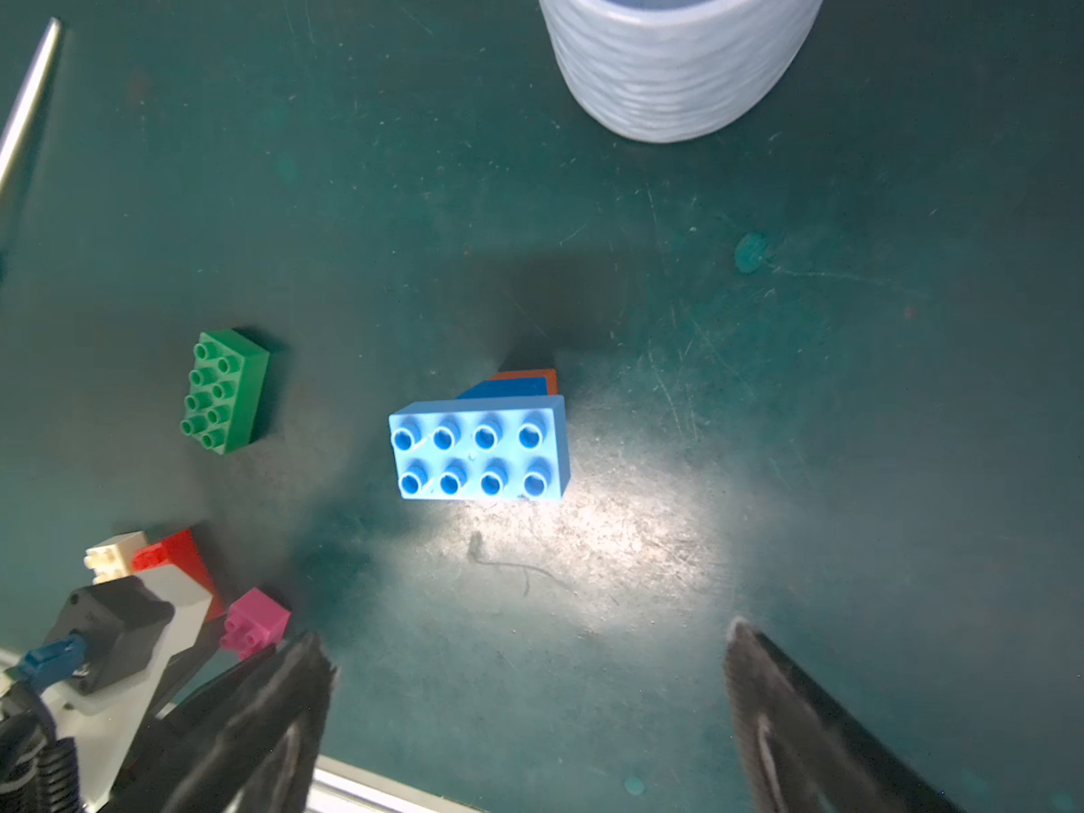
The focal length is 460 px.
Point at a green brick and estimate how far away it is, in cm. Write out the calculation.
Location: (226, 390)
Edges: (208, 450), (237, 331)
Apparent span = sqrt((237 - 208)^2 + (450 - 331)^2) = 122 px
Actual span: about 7.3 cm
Distance = focal length * actual span / apparent span = 460 * 7.3 / 122 = 27.5 cm
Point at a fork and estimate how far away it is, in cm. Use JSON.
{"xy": [8, 156], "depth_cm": 31.4}
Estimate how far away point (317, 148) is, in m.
0.249
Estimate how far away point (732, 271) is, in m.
0.202
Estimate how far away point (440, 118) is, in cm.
22.7
